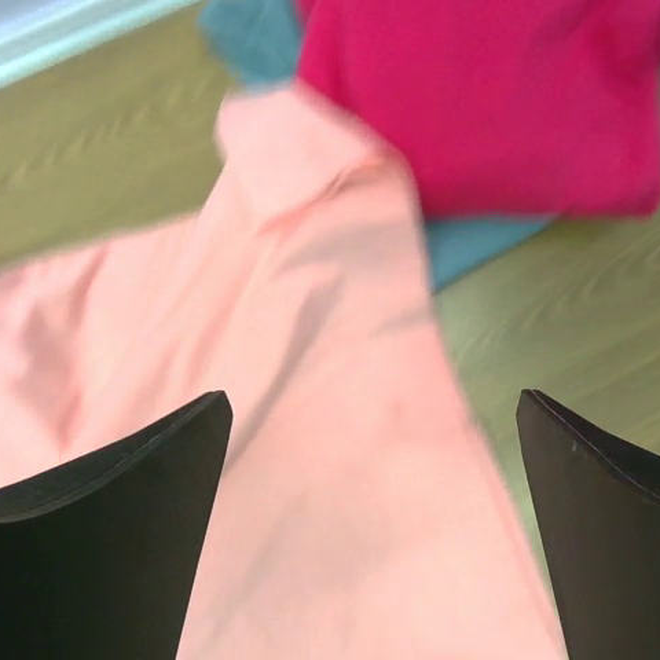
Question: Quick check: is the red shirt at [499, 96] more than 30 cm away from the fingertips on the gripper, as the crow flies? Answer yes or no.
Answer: no

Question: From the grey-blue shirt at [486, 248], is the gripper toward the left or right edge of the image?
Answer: left

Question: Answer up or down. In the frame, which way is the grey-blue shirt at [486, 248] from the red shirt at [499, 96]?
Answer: down

